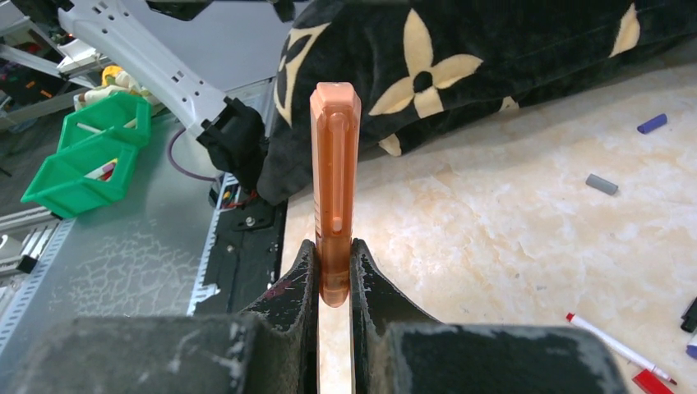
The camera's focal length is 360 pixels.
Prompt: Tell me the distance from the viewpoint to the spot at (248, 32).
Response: 71.2 centimeters

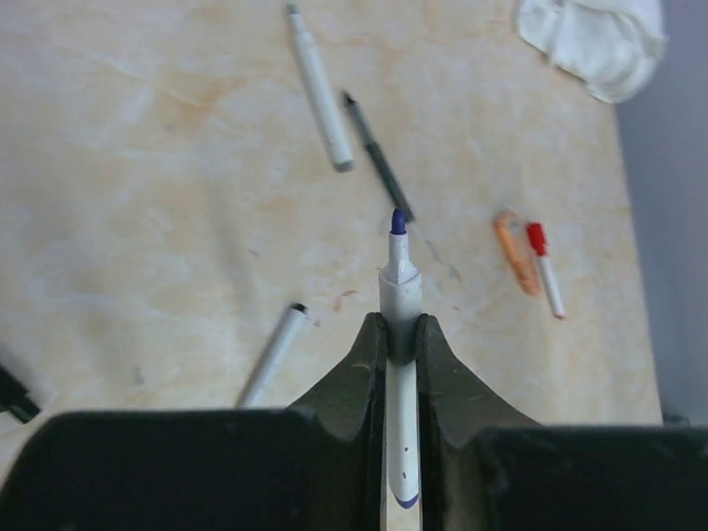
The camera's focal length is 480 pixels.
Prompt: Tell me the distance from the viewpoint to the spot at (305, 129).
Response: 32.2 centimeters

